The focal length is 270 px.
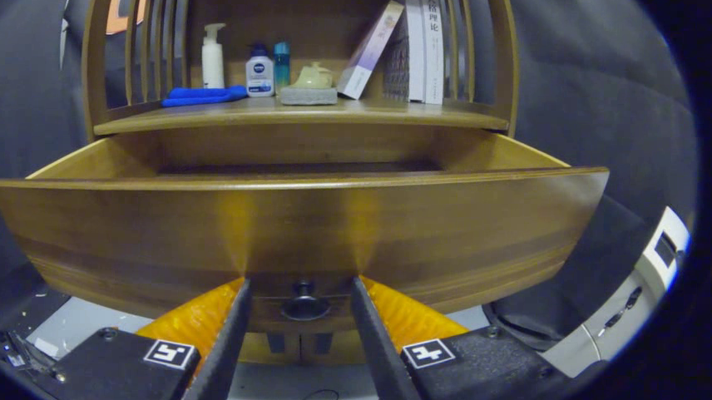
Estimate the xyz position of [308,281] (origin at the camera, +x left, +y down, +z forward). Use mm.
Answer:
(25, 54, 146)

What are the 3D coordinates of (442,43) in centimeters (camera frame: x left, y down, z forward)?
(-17.5, -31.3, 38.9)

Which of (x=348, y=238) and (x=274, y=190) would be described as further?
(x=348, y=238)

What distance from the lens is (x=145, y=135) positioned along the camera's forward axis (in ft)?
0.989

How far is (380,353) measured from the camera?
0.271 ft

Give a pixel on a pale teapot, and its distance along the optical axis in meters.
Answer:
(312,76), 0.302 meters

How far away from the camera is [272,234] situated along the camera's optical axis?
0.412 feet

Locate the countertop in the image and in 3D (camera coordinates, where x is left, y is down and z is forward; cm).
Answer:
(430, 113), at (-9.5, -11.7, 30.3)

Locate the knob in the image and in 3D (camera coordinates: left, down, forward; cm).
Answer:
(304,303), at (2.6, 6.8, 13.9)

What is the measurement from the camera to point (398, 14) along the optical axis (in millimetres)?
360

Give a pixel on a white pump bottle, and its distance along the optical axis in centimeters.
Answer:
(214, 56), 40.9 centimeters

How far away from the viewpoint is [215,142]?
0.381 meters

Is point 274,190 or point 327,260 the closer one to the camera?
point 274,190

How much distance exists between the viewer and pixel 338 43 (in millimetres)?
509

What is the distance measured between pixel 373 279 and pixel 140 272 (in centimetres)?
14.9

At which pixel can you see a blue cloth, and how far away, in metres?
(204,95), 0.389 metres

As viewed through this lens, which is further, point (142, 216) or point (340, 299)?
point (340, 299)

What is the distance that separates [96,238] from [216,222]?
3.78 inches

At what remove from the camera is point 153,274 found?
0.127 m

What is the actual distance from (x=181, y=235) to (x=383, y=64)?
1.920ft

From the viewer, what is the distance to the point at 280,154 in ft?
1.363

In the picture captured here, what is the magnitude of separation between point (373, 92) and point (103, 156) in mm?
559
